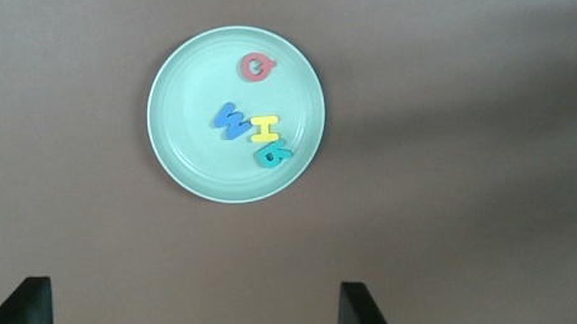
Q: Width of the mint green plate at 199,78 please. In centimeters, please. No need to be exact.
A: 20 cm.
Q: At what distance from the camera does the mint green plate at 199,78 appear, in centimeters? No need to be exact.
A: 56 cm.
